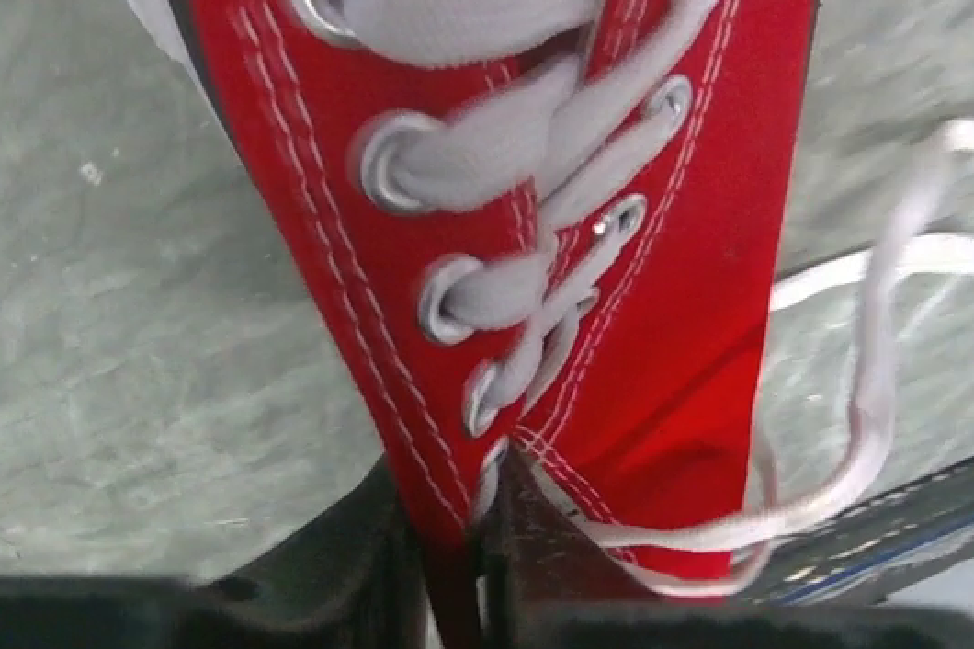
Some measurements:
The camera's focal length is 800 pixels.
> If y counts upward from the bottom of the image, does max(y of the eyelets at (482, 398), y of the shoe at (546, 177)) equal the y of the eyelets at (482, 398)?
No.
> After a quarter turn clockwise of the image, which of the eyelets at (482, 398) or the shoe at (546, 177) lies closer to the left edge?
The eyelets.
